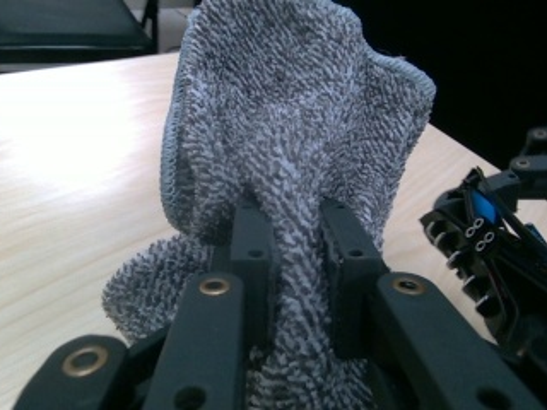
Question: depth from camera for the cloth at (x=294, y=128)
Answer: 4.0 inches

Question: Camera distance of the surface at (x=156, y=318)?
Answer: 4.0 inches

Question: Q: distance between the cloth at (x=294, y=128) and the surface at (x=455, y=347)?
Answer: 2.5 inches

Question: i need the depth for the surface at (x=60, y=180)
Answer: 10.2 inches

